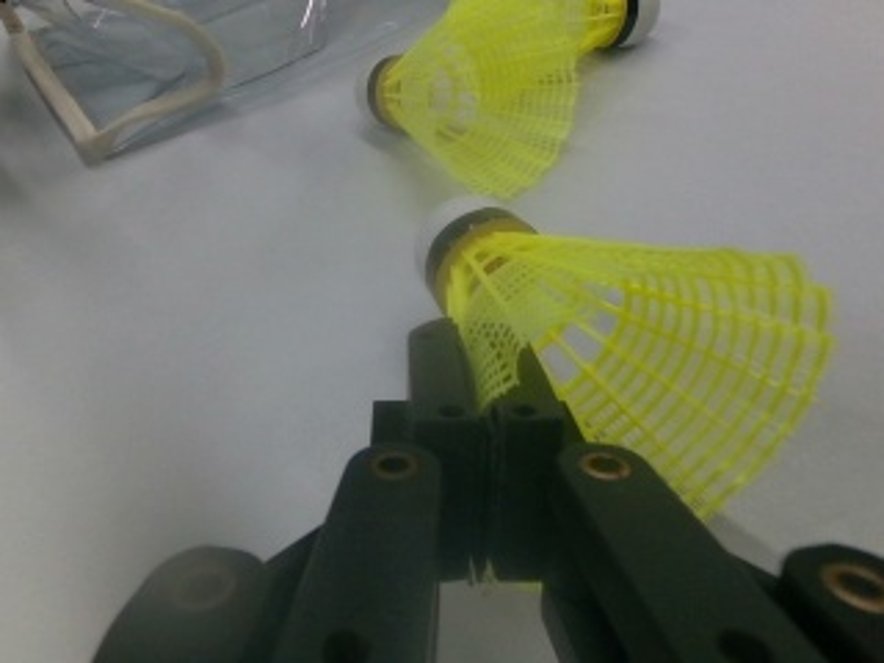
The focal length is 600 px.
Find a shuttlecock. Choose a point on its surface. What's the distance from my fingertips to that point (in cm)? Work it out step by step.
Where the fingertips would meet: at (455, 365), depth ≈ 11.2 cm
Shuttlecock: at (636, 349), depth ≈ 13.8 cm
Ahead = object depth − fingertip depth = 13.8 − 11.2 = 2.6 cm
Right of the fingertips ≈ 4.4 cm
Down from the fingertips ≈ -0.2 cm
Distance = √(ahead² + right² + down²) = √(2.6² + 4.4² + (-0.2)²) = 5.1 cm
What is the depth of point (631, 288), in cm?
13.2
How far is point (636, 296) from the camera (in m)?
0.138
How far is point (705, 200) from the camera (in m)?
0.185
